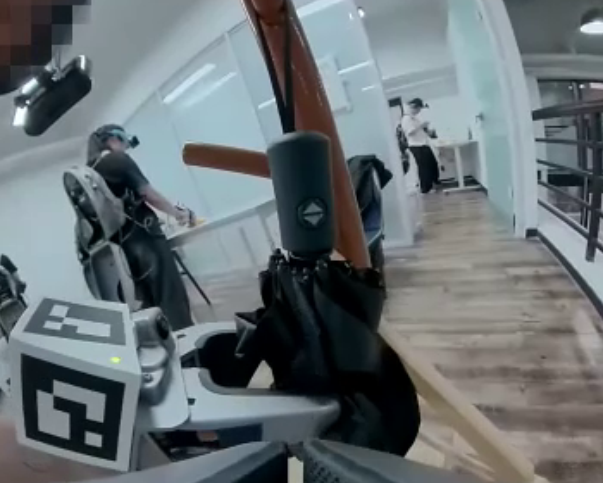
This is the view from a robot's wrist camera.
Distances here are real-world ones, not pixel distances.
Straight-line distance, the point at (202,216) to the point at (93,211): 2.05 meters.
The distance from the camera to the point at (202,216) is 3.29 meters.
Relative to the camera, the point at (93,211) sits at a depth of 1.25 meters.
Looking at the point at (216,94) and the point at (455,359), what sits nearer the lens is the point at (455,359).
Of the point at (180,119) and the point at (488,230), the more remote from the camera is the point at (180,119).
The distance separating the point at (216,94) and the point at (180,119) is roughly 0.60 meters.
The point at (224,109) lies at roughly 2.64 meters from the camera.
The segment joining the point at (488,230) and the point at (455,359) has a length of 1.74 meters.
